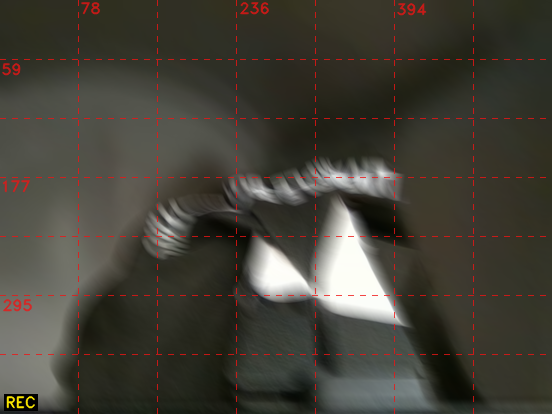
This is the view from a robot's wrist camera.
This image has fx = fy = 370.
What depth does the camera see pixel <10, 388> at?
It's roughly 554 mm from the lens.

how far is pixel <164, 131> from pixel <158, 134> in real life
Close to 10 mm.

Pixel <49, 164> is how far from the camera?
That's 562 mm.

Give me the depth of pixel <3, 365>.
554 mm, roughly.

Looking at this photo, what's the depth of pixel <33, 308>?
It's about 575 mm away.

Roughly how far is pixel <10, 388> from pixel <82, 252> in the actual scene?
roughly 225 mm

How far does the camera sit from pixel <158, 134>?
It's roughly 596 mm from the lens.

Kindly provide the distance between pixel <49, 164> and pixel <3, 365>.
Roughly 312 mm in a straight line.

